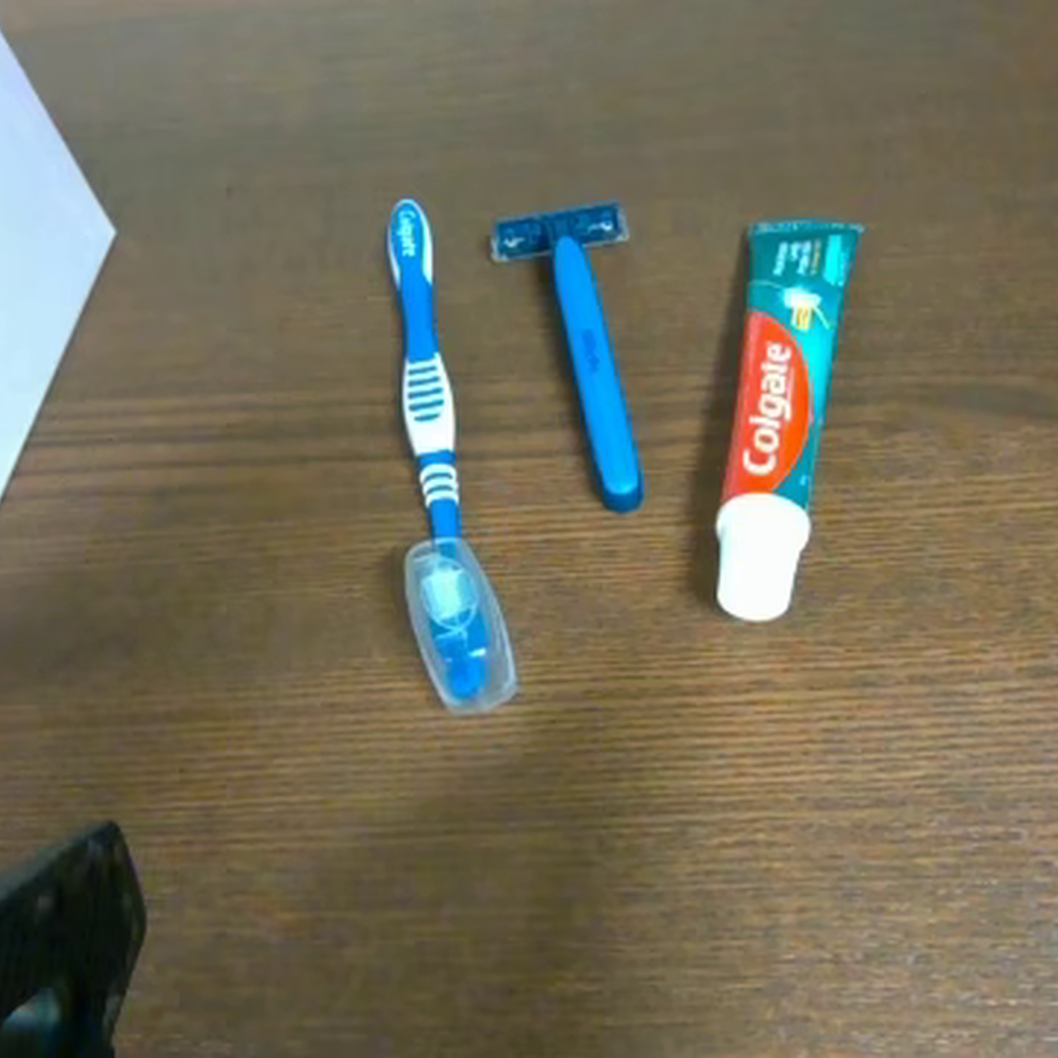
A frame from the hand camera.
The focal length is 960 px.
**To pick up the tube at <800, 248>, how wide is it across (millimetres)? A rough figure will do.**
21 mm.

**please estimate depth for the tube at <800, 248>
Options: 283 mm | 577 mm**
283 mm

